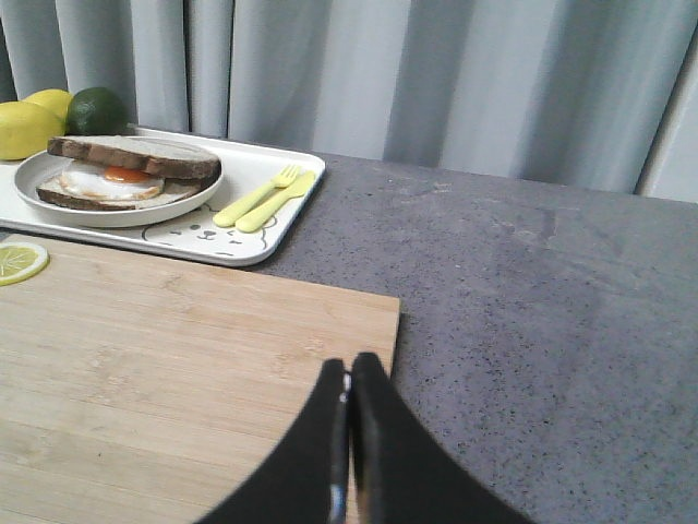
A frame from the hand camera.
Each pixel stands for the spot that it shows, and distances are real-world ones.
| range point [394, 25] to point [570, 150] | 11 in |
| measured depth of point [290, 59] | 29 in |
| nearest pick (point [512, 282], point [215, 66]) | point [512, 282] |
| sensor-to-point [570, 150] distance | 28 in |
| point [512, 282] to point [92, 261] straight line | 14 in |
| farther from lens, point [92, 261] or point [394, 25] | point [394, 25] |
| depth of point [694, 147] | 26 in |
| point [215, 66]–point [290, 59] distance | 4 in |
